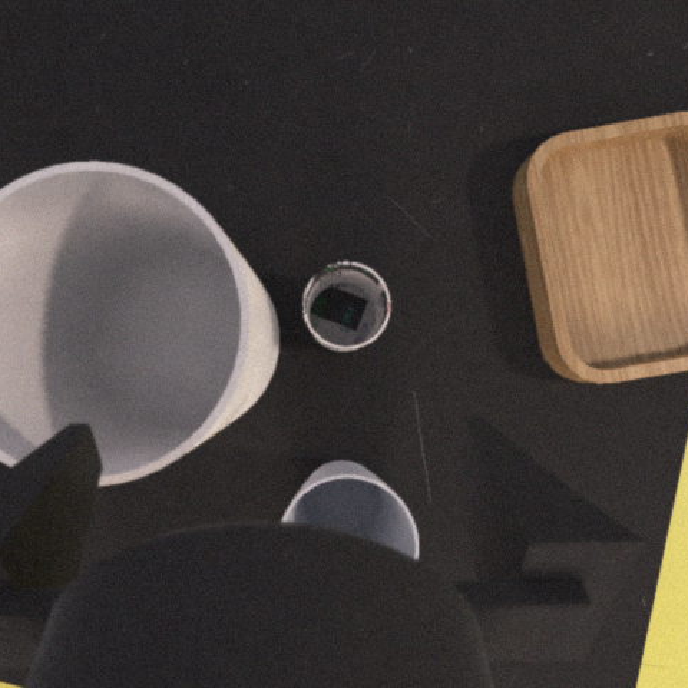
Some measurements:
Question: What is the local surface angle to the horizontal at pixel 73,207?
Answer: ~90 degrees.

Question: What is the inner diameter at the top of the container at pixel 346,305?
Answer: ~33mm.

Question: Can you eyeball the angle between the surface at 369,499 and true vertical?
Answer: ~90 degrees.

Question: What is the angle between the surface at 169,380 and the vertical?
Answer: ~90 degrees.

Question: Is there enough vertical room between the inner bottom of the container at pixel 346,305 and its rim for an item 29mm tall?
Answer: Yep.

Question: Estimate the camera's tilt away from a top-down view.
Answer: ~3 degrees.

